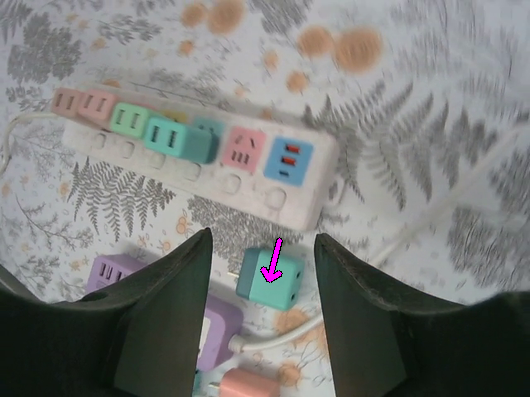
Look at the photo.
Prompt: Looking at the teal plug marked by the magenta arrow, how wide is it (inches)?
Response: roughly 1.9 inches

